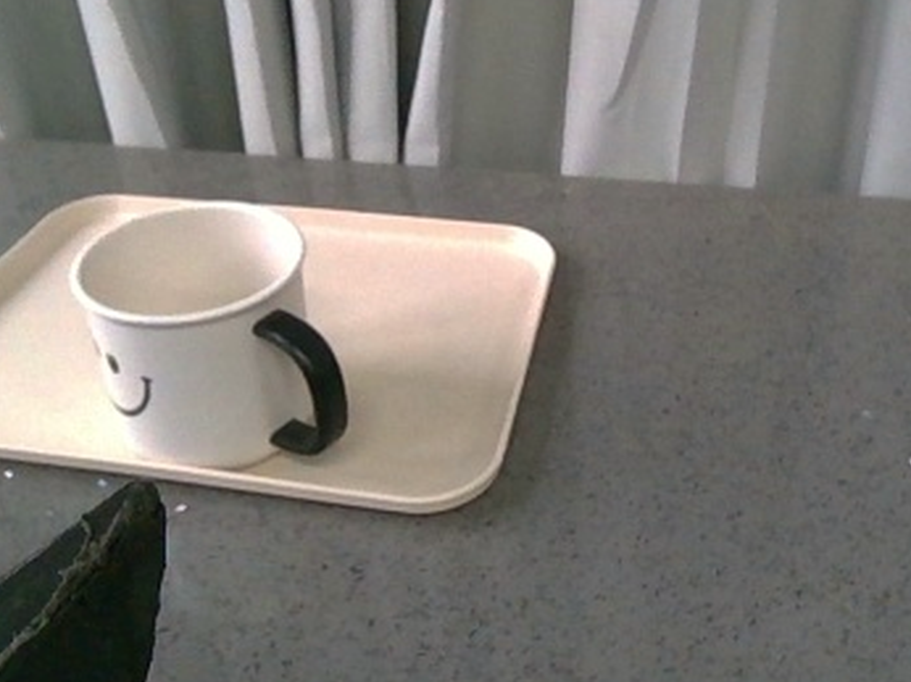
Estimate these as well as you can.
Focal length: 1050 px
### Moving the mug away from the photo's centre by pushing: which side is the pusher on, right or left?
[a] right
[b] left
a

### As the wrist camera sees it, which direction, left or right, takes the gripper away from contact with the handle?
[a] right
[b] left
a

